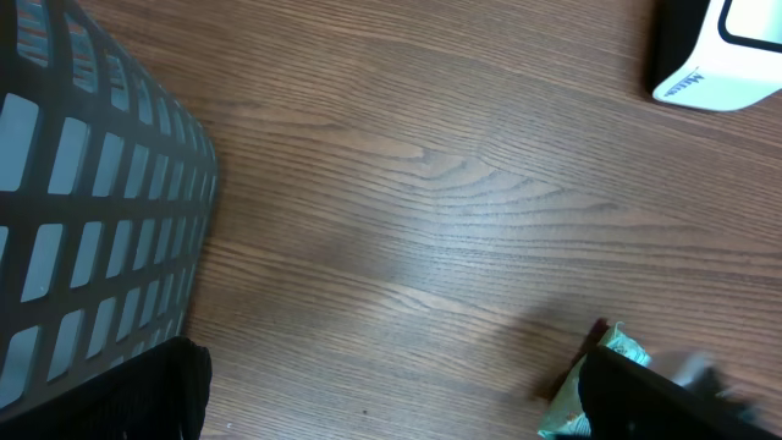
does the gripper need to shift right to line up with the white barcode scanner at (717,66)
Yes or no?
yes
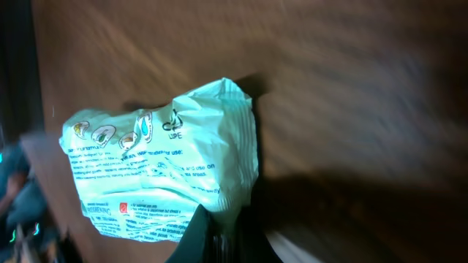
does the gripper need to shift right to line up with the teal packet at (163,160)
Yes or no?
no
